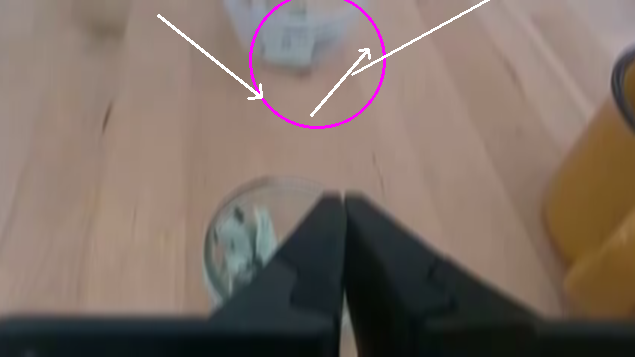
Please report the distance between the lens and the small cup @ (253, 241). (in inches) 8.1 inches
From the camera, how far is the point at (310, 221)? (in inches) 3.6 inches
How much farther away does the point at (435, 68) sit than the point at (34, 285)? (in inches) 4.9 inches
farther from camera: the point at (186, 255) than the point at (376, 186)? nope
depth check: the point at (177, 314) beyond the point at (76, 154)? nope
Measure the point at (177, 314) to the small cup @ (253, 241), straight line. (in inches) 2.3 inches
